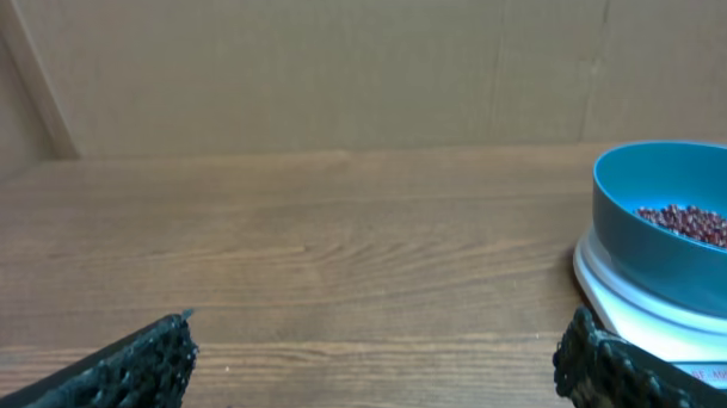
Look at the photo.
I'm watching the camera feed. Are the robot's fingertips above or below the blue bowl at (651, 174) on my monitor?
Below.
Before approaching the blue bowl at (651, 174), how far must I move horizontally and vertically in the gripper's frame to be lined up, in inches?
Right: 9.6 inches, down: 2.4 inches.
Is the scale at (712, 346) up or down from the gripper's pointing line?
Down.
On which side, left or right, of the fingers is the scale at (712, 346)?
Right.
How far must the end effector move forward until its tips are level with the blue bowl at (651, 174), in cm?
About 25.4 centimetres.
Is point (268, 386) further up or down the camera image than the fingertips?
Down.
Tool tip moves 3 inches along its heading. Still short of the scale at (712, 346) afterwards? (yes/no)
Yes.
